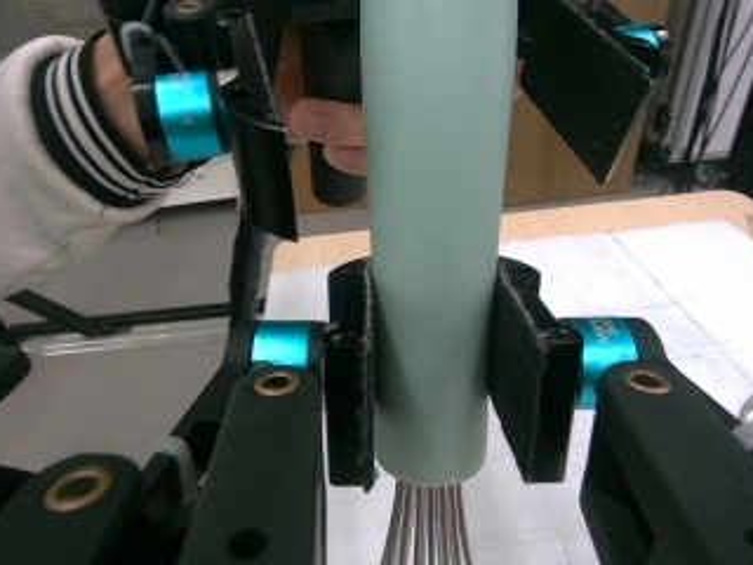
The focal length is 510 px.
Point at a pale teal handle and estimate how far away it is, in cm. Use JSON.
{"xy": [436, 41], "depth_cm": 7.3}
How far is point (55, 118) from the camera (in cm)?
22.0
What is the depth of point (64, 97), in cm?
21.7
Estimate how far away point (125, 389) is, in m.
1.378
